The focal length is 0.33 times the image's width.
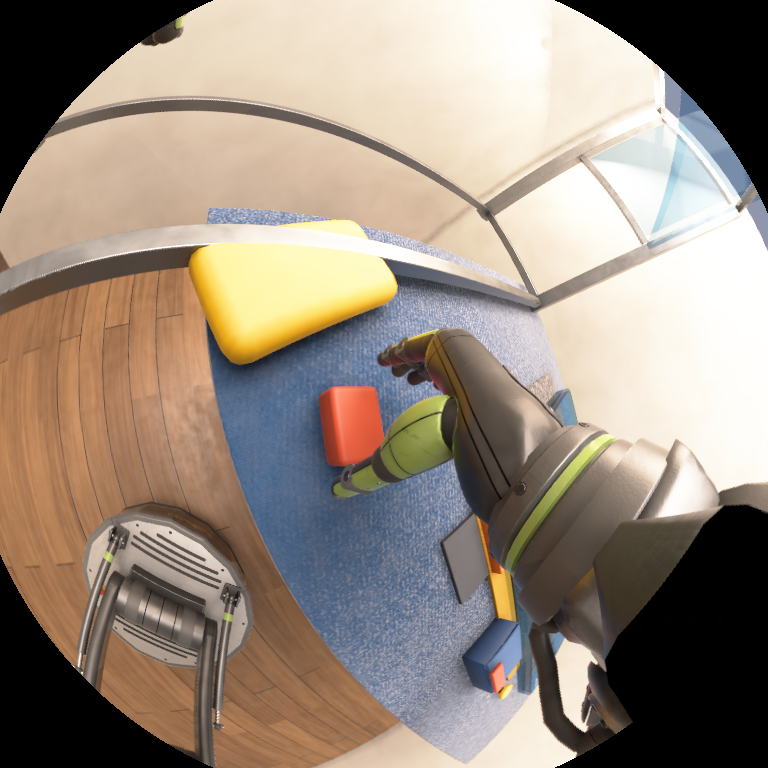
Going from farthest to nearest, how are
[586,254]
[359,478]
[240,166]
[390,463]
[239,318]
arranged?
[586,254] → [240,166] → [239,318] → [359,478] → [390,463]

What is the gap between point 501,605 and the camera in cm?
30.2

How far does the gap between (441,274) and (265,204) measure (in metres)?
1.020

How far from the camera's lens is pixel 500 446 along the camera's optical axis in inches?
2.80

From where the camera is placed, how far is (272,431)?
0.205 metres

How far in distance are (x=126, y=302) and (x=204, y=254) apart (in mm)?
974

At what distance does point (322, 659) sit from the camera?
60.6 cm

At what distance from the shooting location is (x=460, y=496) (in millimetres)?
321

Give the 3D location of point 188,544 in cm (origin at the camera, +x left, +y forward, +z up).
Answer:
(48.3, 40.2, -39.6)

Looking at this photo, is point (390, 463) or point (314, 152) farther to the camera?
point (314, 152)

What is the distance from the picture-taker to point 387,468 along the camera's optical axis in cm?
11.8

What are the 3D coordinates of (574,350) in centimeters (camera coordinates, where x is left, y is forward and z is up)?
(-96.6, 102.5, 17.0)

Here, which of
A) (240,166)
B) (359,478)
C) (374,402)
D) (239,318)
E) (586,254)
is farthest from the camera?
(586,254)

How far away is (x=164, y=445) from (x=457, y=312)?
94.5 cm

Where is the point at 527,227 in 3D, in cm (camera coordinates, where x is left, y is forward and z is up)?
(-78.6, 104.5, 85.7)

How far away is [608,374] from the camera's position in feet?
2.950

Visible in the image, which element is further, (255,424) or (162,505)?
(162,505)

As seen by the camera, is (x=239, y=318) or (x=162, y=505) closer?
(x=239, y=318)

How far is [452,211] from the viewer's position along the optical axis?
129.4cm

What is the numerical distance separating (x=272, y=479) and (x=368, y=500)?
3.95 inches

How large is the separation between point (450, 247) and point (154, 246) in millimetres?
1658

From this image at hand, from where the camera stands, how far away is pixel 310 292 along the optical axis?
207 millimetres

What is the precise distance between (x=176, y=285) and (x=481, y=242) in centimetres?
159.7
